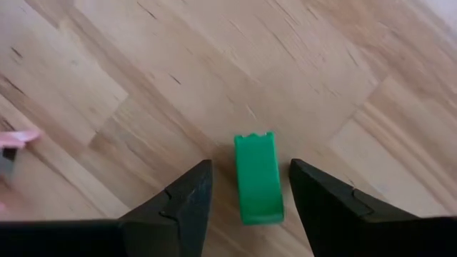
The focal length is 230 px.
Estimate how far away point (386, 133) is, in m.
0.106
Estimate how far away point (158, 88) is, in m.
0.112
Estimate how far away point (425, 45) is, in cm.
10.3
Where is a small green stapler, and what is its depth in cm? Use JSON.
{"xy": [258, 178], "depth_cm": 9.5}
